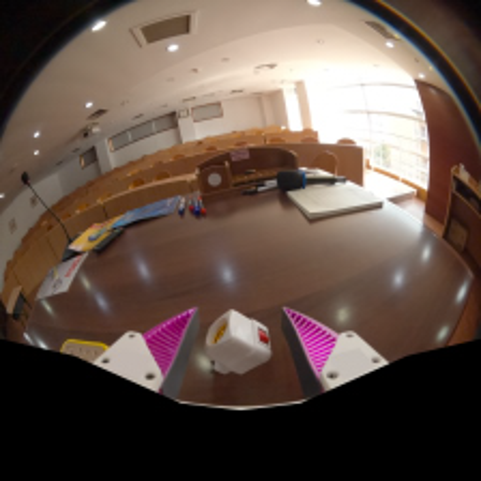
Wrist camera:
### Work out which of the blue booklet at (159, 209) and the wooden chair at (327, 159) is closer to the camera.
blue booklet

